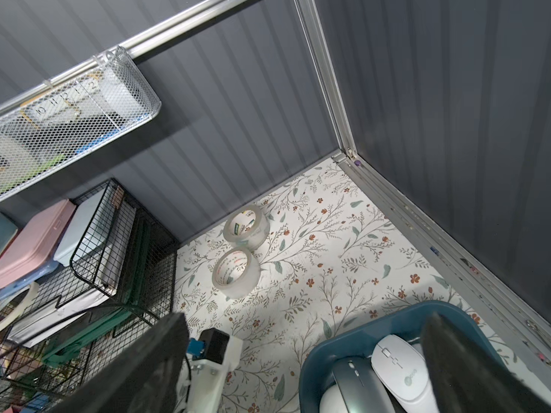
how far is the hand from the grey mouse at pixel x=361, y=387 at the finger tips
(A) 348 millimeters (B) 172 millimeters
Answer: (A) 348 millimeters
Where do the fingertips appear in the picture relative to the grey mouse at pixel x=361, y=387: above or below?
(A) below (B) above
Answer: (B) above
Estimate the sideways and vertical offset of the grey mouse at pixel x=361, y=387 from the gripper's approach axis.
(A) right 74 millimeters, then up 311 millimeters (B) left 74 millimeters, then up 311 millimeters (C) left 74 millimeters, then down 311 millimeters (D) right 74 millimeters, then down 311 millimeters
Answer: (D) right 74 millimeters, then down 311 millimeters
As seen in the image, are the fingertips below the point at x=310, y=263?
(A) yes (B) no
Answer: (A) yes
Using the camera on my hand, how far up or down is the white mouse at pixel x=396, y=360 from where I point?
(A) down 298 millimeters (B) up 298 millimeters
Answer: (A) down 298 millimeters
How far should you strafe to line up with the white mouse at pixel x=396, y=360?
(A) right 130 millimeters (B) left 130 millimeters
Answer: (A) right 130 millimeters
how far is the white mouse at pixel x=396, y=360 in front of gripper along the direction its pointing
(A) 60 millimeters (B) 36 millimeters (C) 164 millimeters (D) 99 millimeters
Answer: (C) 164 millimeters
